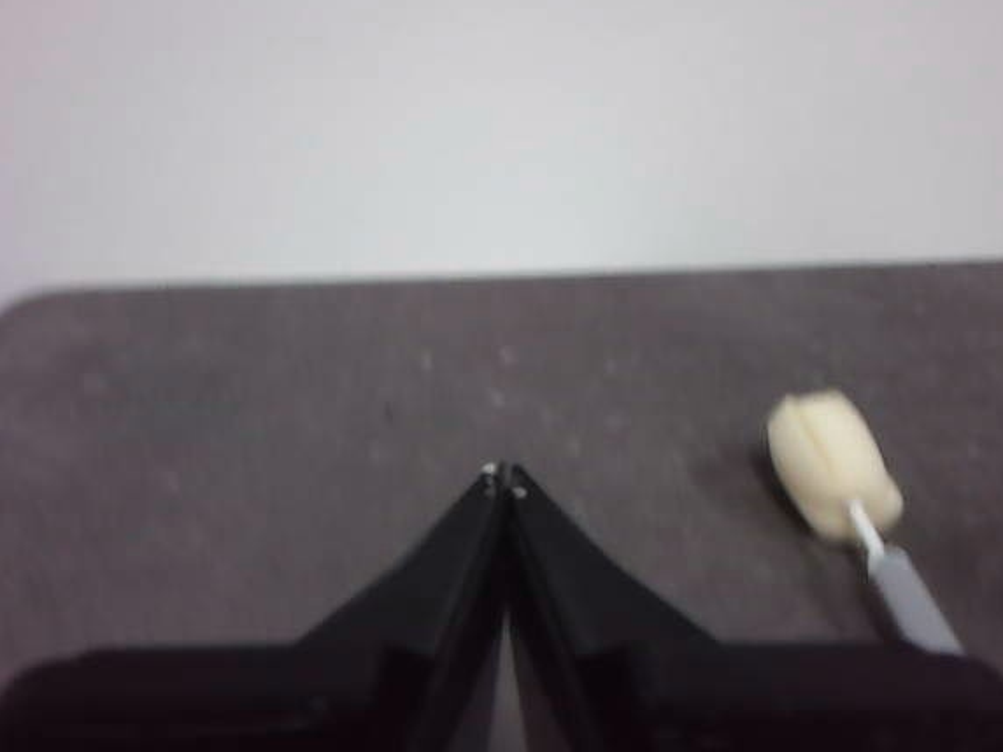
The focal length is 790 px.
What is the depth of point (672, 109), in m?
0.754
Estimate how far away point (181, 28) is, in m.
0.682
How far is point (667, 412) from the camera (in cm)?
55.2
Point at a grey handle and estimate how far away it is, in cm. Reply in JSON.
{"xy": [914, 610], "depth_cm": 34.3}
